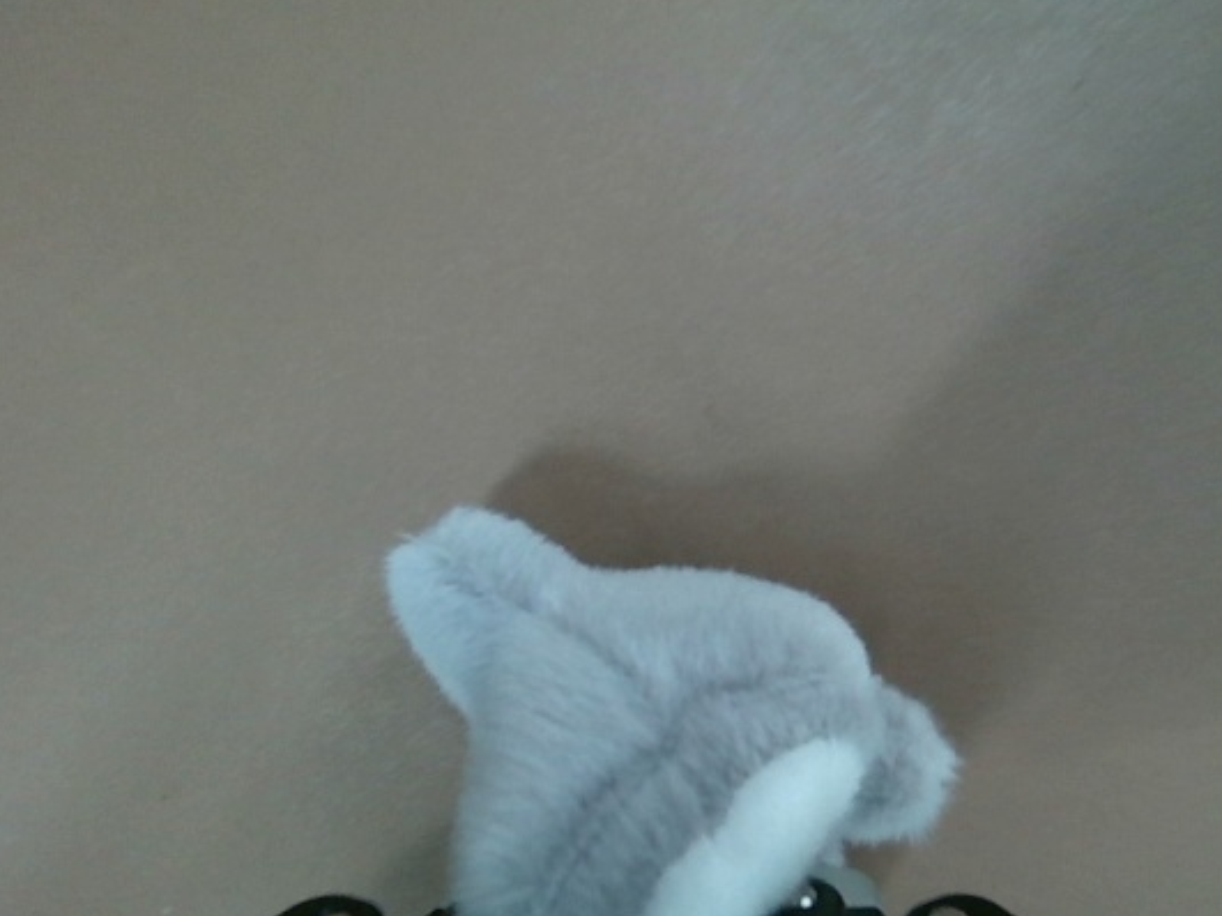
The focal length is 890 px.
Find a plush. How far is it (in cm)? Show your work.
Location: (654, 744)
Opposite edges: (453, 911), (763, 580)
Apparent span = √((763 - 453)² + (911 - 580)²) = 453 px
Actual span ≈ 6.1 cm
Depth = focal length × actual span / apparent span = 890 × 6.1 / 453 = 12.0 cm
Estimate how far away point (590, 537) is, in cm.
16.6
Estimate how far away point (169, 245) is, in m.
0.163
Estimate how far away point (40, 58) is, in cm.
15.9
